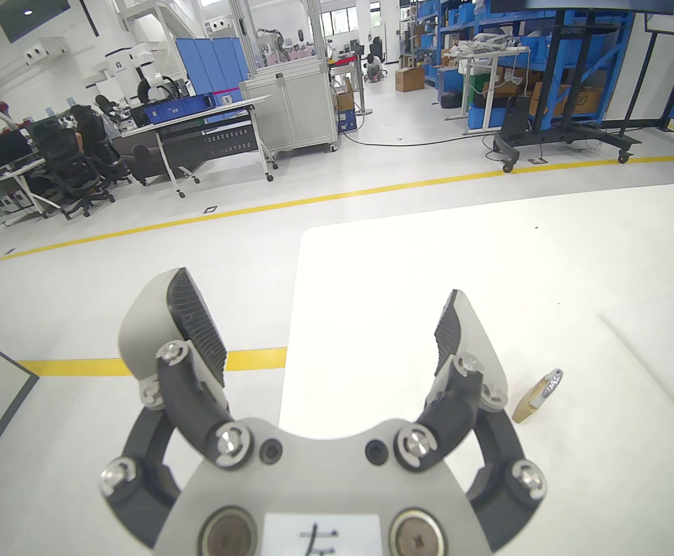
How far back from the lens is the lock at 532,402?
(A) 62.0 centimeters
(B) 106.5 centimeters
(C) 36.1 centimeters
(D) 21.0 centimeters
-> (D) 21.0 centimeters
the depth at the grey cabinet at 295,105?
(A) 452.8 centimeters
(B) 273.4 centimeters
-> (B) 273.4 centimeters
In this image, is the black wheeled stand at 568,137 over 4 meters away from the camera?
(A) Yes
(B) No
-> (B) No
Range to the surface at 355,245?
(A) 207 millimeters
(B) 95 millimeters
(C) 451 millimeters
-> (C) 451 millimeters
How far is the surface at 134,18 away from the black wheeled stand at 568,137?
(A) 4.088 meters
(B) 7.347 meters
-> (B) 7.347 meters
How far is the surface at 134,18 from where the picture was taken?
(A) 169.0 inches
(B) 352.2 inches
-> (A) 169.0 inches
